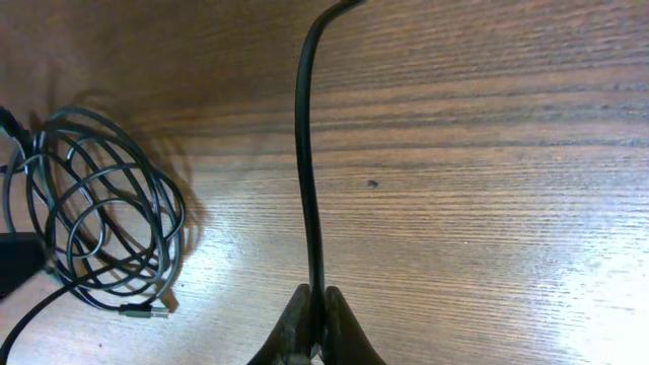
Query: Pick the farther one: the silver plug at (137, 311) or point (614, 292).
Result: the silver plug at (137, 311)
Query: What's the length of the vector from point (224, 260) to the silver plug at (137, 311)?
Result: about 10.9 centimetres
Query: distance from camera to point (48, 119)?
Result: about 23.2 centimetres
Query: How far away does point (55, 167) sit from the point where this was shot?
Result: about 24.9 centimetres
